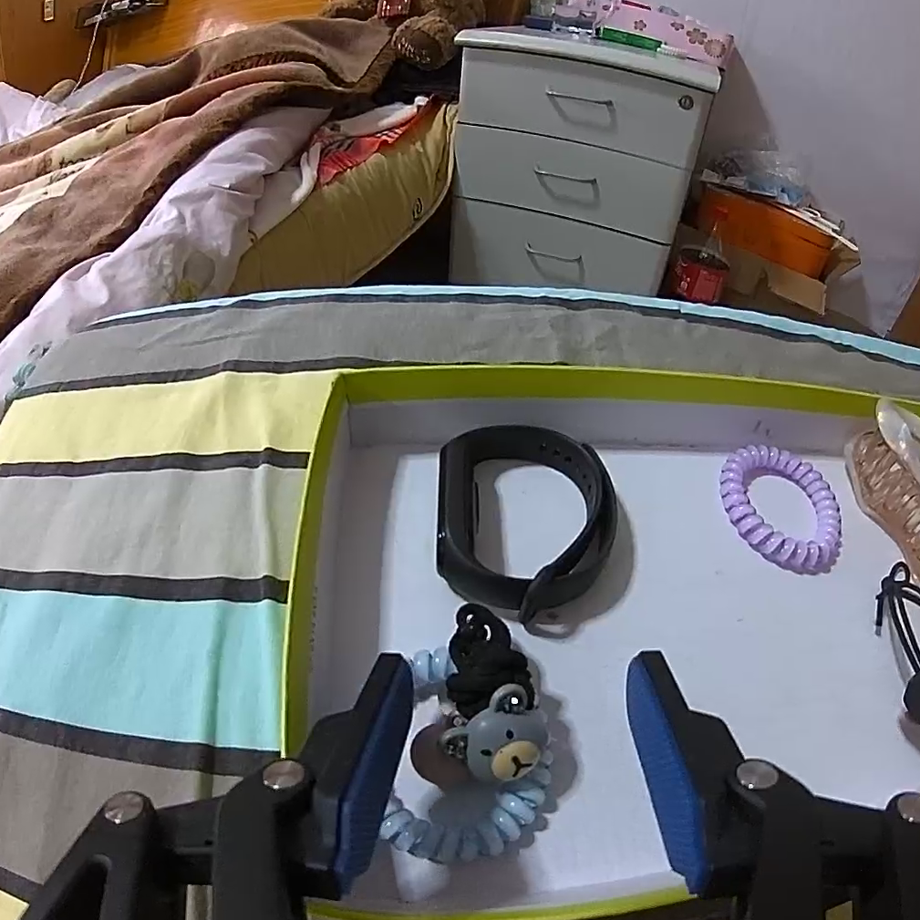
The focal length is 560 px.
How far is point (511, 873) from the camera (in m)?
0.116
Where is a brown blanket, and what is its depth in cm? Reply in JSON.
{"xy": [122, 160], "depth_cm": 50.6}
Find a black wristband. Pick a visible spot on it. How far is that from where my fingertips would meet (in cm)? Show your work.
Where the fingertips would meet: at (516, 668), depth ~ 13.1 cm
Black wristband: at (578, 567), depth ~ 15.3 cm
Ahead = object depth - fingertip depth = 15.3 - 13.1 = 2.2 cm
Right of the fingertips ~ 1.7 cm
Down from the fingertips ~ -2.2 cm
Distance = sqrt(ahead**2 + right**2 + down**2) = sqrt(2.2**2 + 1.7**2 + (-2.2)**2) = 3.5 cm
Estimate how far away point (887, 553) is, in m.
0.189
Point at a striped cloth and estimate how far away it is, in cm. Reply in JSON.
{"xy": [117, 554], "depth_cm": 15.3}
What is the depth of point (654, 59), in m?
0.619
